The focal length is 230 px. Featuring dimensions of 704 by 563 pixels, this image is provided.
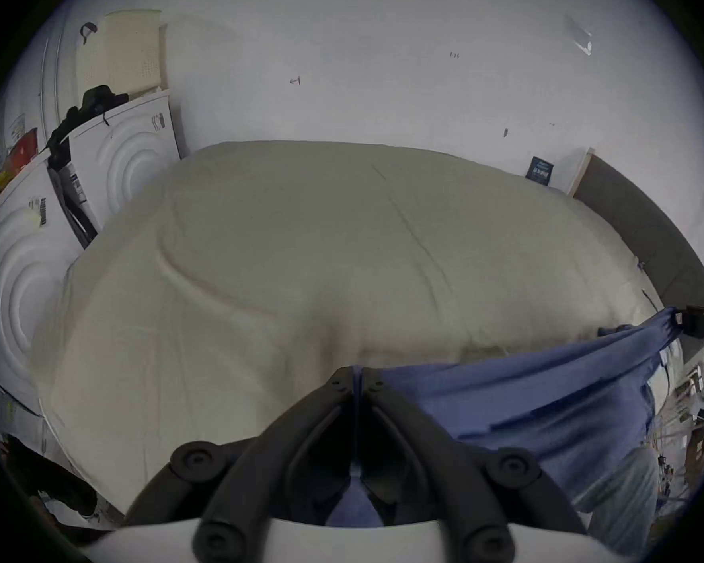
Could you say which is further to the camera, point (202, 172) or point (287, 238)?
point (202, 172)

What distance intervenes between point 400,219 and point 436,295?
18.2cm

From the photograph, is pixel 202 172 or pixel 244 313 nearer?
pixel 244 313

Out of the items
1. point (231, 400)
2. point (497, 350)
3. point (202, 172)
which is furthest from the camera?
point (202, 172)

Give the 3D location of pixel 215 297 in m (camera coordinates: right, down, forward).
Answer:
(-0.182, 0.022, 0.267)

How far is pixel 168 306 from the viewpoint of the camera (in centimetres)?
24.9

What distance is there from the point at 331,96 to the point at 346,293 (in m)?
0.917

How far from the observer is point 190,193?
46.7 centimetres

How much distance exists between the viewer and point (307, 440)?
0.060 metres

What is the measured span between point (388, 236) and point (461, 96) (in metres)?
0.882

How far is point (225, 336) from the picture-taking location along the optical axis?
0.767 ft

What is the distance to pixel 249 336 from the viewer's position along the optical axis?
0.238m

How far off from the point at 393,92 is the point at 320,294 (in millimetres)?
931

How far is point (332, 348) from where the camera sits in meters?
0.238

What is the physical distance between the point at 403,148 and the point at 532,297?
2.586ft

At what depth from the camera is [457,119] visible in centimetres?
76.0

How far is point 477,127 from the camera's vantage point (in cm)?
77.2

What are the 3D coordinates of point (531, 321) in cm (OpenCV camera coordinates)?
(27.7, 6.4, 27.3)

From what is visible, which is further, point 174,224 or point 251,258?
point 174,224

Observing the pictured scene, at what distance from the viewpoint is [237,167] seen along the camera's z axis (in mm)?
575

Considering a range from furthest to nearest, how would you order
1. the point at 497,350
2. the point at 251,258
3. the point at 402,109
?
the point at 402,109 → the point at 251,258 → the point at 497,350

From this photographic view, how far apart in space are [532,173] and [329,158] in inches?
43.09

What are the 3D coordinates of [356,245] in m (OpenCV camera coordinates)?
(0.007, -0.056, 0.351)
